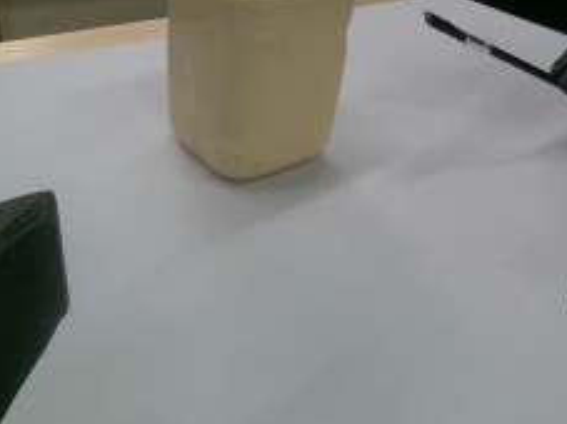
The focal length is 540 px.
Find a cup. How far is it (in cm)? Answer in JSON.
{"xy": [256, 41], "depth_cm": 25.8}
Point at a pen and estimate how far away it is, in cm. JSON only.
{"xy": [528, 68], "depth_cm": 38.3}
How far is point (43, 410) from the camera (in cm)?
19.0
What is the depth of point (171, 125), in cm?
35.9
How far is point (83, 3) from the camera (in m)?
1.538
